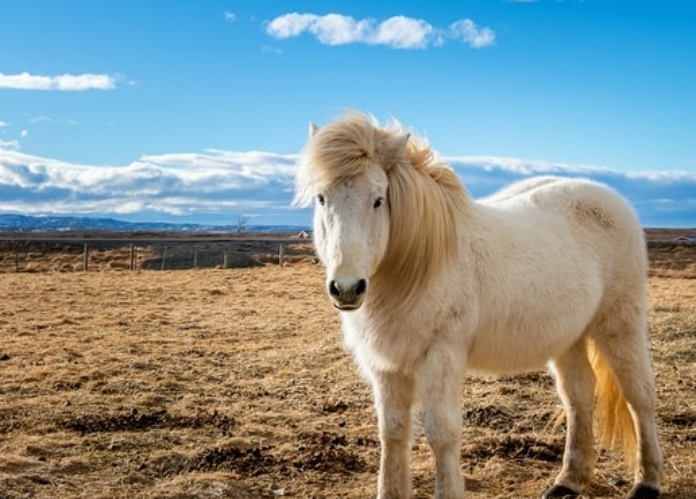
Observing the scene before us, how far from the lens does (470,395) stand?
7.14 metres

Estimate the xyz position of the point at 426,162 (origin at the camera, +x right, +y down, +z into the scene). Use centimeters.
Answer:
(43, -47, 415)

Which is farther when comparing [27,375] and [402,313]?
[27,375]

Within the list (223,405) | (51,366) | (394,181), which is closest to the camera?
(394,181)

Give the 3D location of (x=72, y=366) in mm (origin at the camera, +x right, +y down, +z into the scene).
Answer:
(-3012, 1270, 8591)

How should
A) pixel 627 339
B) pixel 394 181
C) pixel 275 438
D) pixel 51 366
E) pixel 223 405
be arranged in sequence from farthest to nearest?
pixel 51 366
pixel 223 405
pixel 275 438
pixel 627 339
pixel 394 181

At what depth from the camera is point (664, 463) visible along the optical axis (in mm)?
5334

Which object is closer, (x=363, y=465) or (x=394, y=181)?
(x=394, y=181)

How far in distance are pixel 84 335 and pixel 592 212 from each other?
26.2 ft

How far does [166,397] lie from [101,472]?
214cm

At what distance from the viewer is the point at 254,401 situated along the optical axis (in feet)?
23.7

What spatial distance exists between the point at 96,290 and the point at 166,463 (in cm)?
1182

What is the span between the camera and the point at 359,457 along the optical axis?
5502 mm

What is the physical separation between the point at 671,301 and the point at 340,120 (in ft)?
37.4

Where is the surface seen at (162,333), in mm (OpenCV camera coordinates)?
(-2631, 1192, 11103)

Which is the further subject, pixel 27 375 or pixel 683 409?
pixel 27 375

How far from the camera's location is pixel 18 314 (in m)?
12.6

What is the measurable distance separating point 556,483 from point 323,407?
2.62 meters

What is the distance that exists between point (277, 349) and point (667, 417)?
486cm

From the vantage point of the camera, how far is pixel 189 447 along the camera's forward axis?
575cm

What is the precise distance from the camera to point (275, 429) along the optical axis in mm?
6208

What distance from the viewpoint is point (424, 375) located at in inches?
151

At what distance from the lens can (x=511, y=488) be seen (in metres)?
4.93
